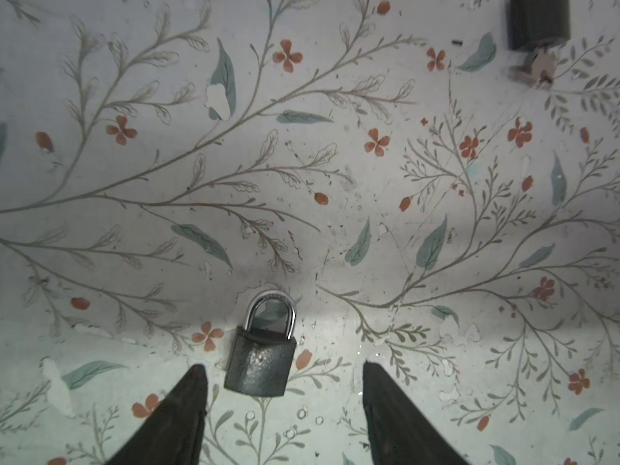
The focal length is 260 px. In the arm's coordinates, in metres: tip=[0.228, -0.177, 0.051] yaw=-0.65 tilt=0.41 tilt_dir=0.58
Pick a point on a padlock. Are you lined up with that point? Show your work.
Padlock: pixel (260, 364)
Where the gripper would land: (273, 323)
Error right in the picture ≈ -0.008 m
Error up in the picture ≈ -0.015 m
Picture right, in the arm's axes = (cos(yaw), sin(yaw)) = (cos(-0.65), sin(-0.65)) = (0.796, -0.605)
Picture up, in the arm's axes = (-sin(yaw), cos(yaw)) = (0.605, 0.796)
Move = error right · picture right + error up · picture up = -0.008 · (0.796, -0.605) + (-0.015) · (0.605, 0.796) = (-0.015, -0.007) m
New position = tip + move = (0.228, -0.177) + (-0.015, -0.007) = (0.213, -0.184) m
Length of the move = √((-0.015)² + (-0.007)²) = 0.017 m
Lined up (within 0.02 m)? 0.017 < 0.02, so yes
